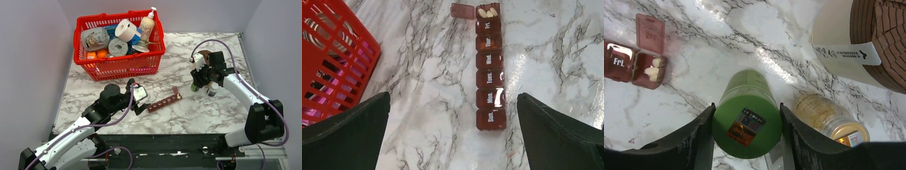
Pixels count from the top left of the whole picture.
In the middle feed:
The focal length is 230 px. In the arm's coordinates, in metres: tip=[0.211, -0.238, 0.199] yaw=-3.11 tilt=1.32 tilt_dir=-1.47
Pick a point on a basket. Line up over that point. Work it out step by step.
Basket: pixel (311, 44)
Where the gripper would land: (492, 138)
Offset right in the picture ≈ -0.187 m
Offset up in the picture ≈ 0.093 m
Picture right, in the arm's axes = (cos(yaw), sin(yaw)) = (cos(-3.11), sin(-3.11)) = (-1.000, -0.032)
Picture up, in the arm's axes = (-sin(yaw), cos(yaw)) = (0.032, -1.000)
Move = offset right * picture right + offset up * picture up = -0.187 * (-1.000, -0.032) + 0.093 * (0.032, -1.000) = (0.190, -0.087) m
Target = tip + move = (0.211, -0.238) + (0.190, -0.087) = (0.401, -0.325) m
Distance to move = sqrt(0.190^2 + (-0.087)^2) = 0.209 m
Lined up before the move (within 0.02 m)? 0.209 >= 0.02, so no
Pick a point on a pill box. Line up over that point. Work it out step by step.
Pill box: pixel (489, 78)
Where the gripper would land: (492, 138)
Offset right in the picture ≈ 0.004 m
Offset up in the picture ≈ 0.077 m
Picture right, in the arm's axes = (cos(yaw), sin(yaw)) = (cos(-3.11), sin(-3.11)) = (-1.000, -0.032)
Picture up, in the arm's axes = (-sin(yaw), cos(yaw)) = (0.032, -1.000)
Move = offset right * picture right + offset up * picture up = 0.004 * (-1.000, -0.032) + 0.077 * (0.032, -1.000) = (-0.002, -0.077) m
Target = tip + move = (0.211, -0.238) + (-0.002, -0.077) = (0.209, -0.315) m
Distance to move = sqrt((-0.002)^2 + (-0.077)^2) = 0.077 m
Lined up before the move (within 0.02 m)? 0.077 >= 0.02, so no
